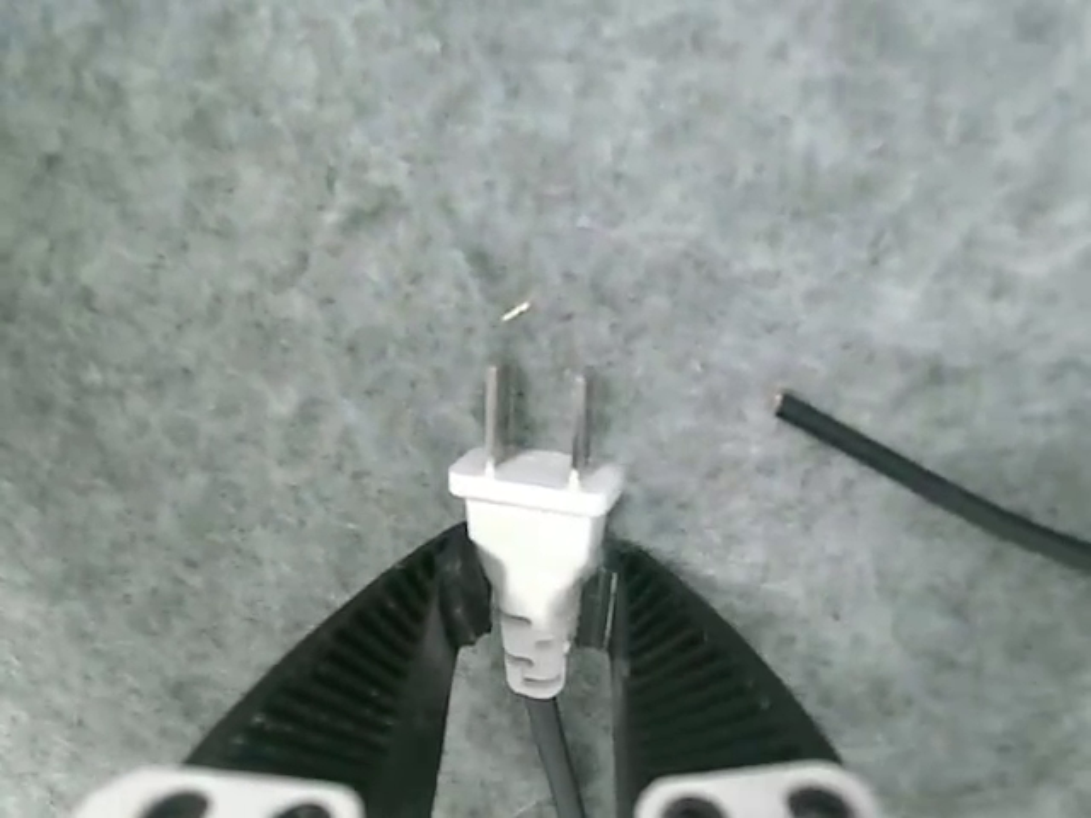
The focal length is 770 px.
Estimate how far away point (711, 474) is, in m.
0.113
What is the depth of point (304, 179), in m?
0.110
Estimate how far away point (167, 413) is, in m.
0.130
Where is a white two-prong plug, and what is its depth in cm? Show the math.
Location: (532, 513)
Edges: (465, 511), (602, 549)
Size in the image = √((602 − 465)² + (549 − 511)²) = 142 px
Real size ≈ 2.1 cm
Distance = focal length × real size ÷ size in the image = 770 × 2.1 ÷ 142 = 11.4 cm
